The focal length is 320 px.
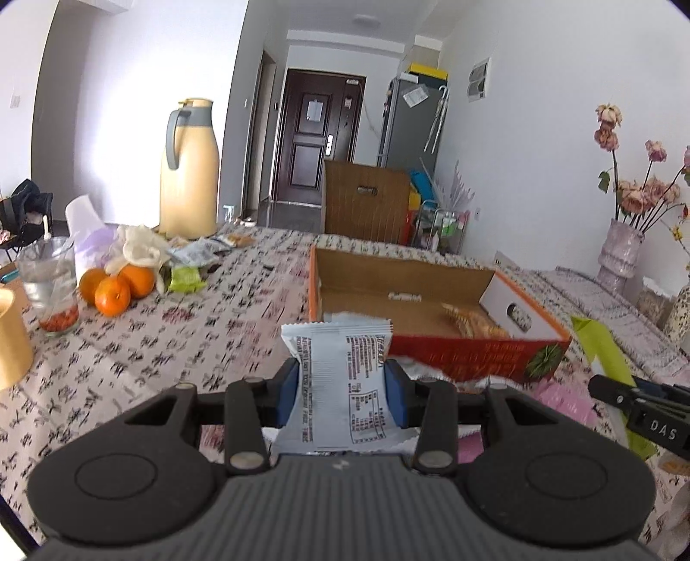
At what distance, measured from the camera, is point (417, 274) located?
527 millimetres

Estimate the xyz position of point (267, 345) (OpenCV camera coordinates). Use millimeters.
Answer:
(-88, 68, 367)

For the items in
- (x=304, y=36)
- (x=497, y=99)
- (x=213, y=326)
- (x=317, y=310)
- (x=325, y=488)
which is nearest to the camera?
(x=325, y=488)

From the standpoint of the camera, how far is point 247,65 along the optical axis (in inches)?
99.86

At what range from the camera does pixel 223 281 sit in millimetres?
502

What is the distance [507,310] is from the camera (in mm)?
482

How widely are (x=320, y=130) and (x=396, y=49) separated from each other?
1728 mm

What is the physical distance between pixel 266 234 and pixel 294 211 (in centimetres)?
381.5

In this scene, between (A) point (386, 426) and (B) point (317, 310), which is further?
(B) point (317, 310)

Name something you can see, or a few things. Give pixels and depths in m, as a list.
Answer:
- white packet (341, 380): 0.132 m
- oranges (117, 287): 0.345 m

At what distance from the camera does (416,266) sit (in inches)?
20.46

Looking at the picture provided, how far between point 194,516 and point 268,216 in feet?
13.510

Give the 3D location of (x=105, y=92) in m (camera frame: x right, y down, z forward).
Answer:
(-2.403, -1.971, 2.137)

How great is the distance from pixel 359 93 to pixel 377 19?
140.7cm

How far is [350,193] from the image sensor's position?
1.300 meters

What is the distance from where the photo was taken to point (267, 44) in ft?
9.528

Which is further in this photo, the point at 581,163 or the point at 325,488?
the point at 581,163

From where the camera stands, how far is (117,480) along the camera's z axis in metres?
0.042
